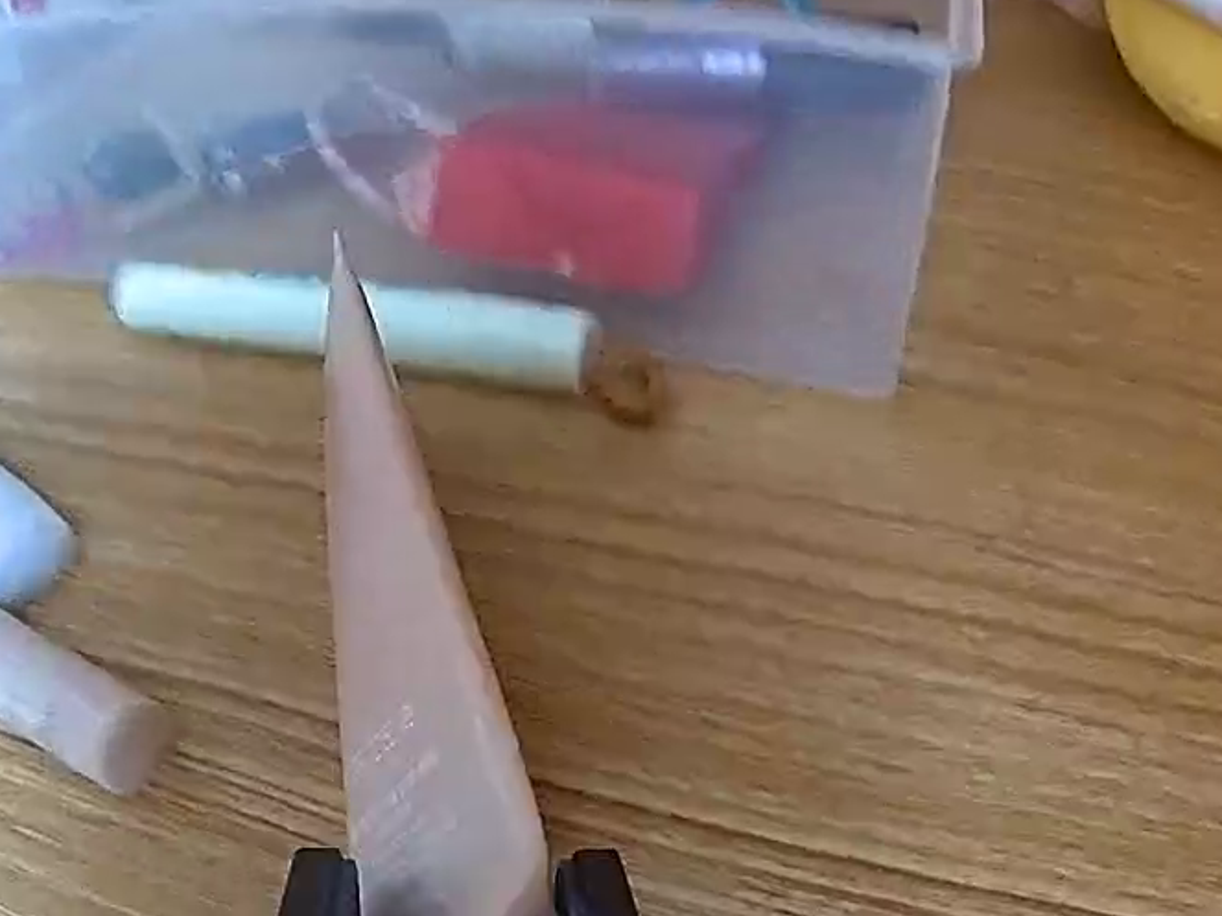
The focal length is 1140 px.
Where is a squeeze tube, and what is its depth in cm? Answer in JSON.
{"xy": [417, 710], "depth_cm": 13.5}
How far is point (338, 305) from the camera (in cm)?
18.8
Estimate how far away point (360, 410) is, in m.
0.173
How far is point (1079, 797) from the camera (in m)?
0.143
